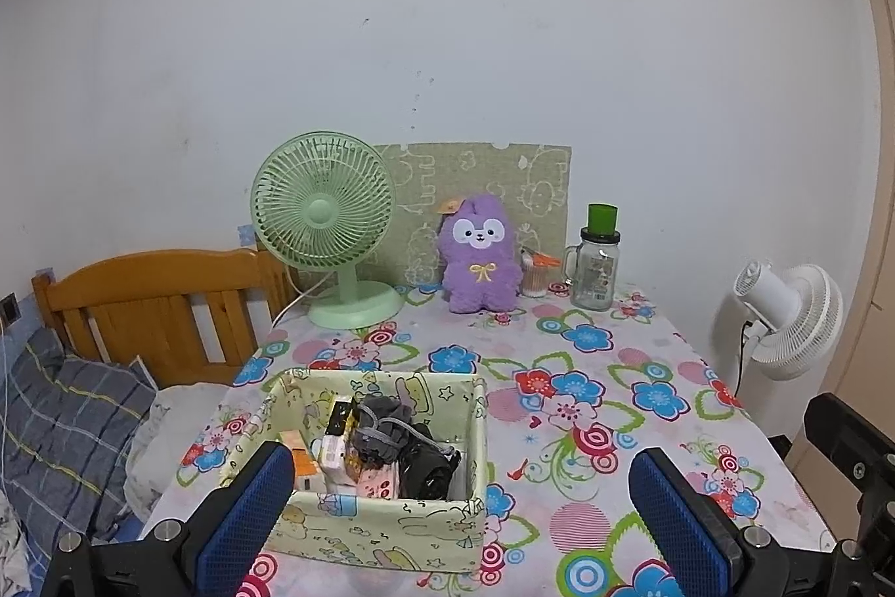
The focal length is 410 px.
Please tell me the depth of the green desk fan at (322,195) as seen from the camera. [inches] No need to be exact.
20

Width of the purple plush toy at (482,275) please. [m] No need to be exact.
0.12

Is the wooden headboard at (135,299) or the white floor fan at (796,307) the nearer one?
white floor fan

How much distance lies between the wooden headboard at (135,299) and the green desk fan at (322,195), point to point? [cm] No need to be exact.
67

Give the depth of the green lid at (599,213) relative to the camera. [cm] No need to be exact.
64

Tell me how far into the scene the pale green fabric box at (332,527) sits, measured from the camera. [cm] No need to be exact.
26

